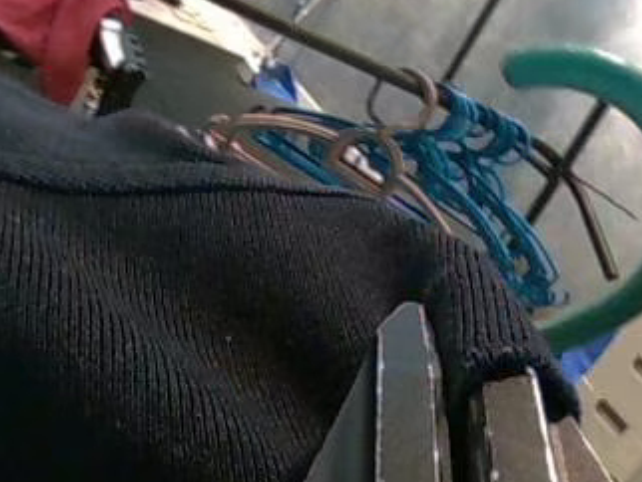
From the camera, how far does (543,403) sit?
0.081 metres

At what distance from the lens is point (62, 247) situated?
114mm

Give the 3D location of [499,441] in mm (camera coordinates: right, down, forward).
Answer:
(17, 19, 75)

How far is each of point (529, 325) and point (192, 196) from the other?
0.054 metres

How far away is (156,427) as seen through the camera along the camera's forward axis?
0.100 metres

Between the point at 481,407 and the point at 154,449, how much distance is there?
1.65 inches

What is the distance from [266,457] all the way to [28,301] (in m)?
0.043

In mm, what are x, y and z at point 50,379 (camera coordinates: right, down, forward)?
(-38, 19, 116)

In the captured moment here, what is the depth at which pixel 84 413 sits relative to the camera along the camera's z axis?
108mm

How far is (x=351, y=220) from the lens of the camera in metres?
0.125

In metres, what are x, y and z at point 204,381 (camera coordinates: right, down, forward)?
(-0.015, 0.018, 0.106)

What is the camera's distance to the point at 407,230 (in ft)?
0.402

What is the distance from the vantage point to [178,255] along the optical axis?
0.117m

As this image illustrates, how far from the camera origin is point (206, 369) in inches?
4.24

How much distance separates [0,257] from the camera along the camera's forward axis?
0.394 ft
